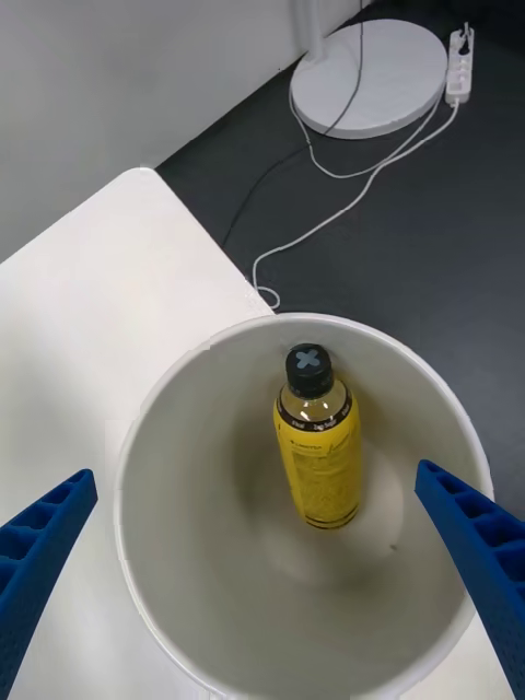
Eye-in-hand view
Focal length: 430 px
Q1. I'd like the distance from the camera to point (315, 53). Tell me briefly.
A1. 1.65 meters from the camera.

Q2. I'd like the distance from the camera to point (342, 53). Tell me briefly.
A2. 1.64 meters from the camera.

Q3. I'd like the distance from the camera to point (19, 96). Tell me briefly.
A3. 1.24 meters from the camera.

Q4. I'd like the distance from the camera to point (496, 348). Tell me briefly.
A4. 1.13 meters from the camera.

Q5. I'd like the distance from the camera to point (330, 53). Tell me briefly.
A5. 1.66 meters from the camera.

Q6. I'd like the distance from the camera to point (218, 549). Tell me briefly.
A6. 0.34 meters from the camera.

